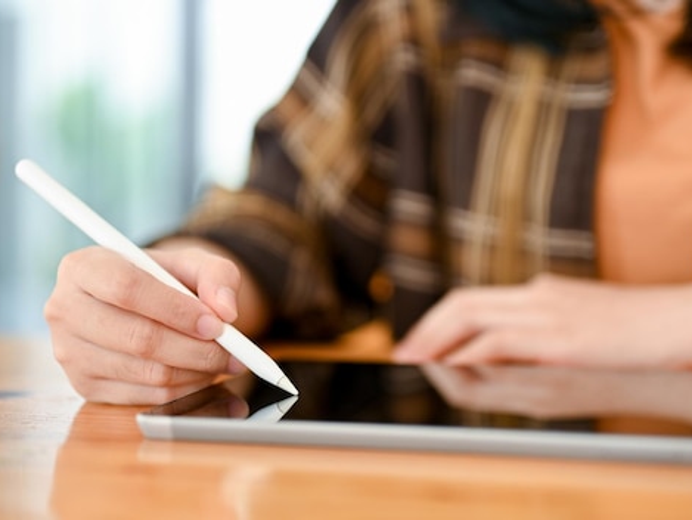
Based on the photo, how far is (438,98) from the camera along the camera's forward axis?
117 cm

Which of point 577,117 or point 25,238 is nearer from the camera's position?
point 577,117

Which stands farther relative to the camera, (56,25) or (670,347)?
(56,25)

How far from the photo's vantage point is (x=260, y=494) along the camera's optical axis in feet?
1.27

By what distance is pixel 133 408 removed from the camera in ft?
1.90

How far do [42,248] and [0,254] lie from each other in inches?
7.4

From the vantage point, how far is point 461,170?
1.09 m

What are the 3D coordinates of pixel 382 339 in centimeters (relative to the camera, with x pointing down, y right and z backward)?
(9, 4, -122)

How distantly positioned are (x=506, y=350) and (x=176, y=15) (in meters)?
3.68

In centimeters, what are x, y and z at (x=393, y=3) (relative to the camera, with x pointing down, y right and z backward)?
(-27, 5, -116)

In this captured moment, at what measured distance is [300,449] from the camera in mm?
455

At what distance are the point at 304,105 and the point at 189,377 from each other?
61cm

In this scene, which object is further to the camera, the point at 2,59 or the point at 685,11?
the point at 2,59

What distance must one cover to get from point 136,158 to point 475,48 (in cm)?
342

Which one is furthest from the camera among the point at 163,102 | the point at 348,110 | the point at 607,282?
the point at 163,102

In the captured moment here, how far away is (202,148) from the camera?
4.35 metres

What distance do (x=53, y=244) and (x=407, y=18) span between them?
360 cm

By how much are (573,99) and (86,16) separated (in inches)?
141

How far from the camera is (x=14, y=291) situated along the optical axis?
4.60m

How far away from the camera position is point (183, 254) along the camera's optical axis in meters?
0.60

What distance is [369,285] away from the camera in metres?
1.20

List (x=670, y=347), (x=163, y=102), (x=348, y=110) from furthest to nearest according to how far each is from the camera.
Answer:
(x=163, y=102)
(x=348, y=110)
(x=670, y=347)

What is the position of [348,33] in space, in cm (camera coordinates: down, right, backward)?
(-24, 0, -116)
